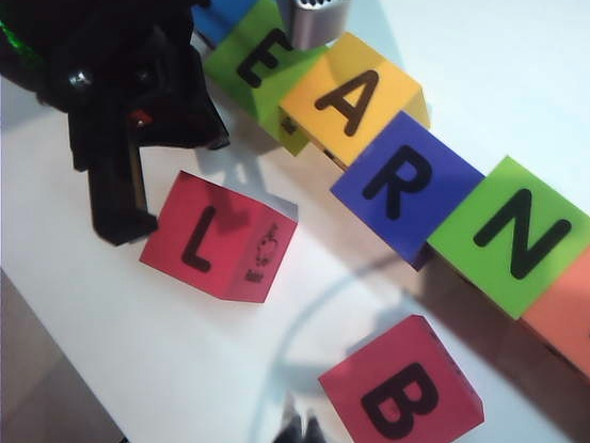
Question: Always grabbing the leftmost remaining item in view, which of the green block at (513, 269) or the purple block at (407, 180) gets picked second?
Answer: The green block

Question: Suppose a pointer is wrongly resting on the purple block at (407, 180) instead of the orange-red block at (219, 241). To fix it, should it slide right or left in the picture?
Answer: Left

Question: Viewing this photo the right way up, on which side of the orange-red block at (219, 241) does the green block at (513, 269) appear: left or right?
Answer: Right

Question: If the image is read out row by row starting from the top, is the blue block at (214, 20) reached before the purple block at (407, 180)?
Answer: Yes

